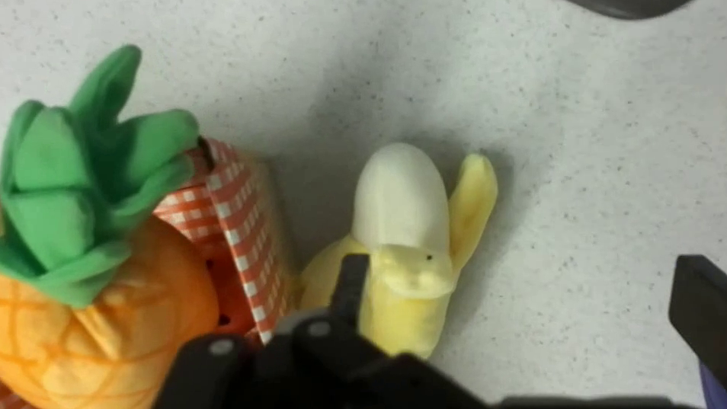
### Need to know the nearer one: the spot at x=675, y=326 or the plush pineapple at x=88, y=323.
That would be the spot at x=675, y=326.

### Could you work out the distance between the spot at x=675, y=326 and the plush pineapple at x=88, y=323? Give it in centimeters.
Just about 18.4 cm.

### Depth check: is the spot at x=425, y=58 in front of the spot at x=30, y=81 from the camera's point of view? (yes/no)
Yes

